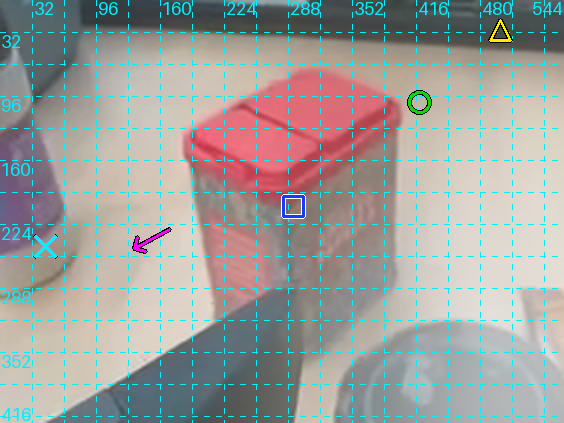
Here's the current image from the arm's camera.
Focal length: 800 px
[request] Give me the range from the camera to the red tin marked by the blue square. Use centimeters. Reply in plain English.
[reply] The distance from the camera to the red tin marked by the blue square is 24.4 centimetres.
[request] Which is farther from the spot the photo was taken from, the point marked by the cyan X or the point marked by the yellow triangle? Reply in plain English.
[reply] Comparing the point marked by the yellow triangle and the point marked by the cyan X, the more distant object is the point marked by the yellow triangle.
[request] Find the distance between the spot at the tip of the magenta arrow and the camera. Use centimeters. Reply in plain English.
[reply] The image puts the spot at the tip of the magenta arrow at a depth of 34.2 centimetres.
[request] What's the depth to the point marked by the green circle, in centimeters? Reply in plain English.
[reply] The point marked by the green circle has a depth from the camera of 41.6 centimetres.
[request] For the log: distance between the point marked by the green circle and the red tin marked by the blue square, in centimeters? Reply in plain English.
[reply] The 3D distance between the point marked by the green circle and the red tin marked by the blue square comes to 19.3 centimetres.
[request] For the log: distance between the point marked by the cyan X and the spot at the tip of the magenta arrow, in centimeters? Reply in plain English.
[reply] A straight line from the point marked by the cyan X to the spot at the tip of the magenta arrow would be 3.5 centimetres long.
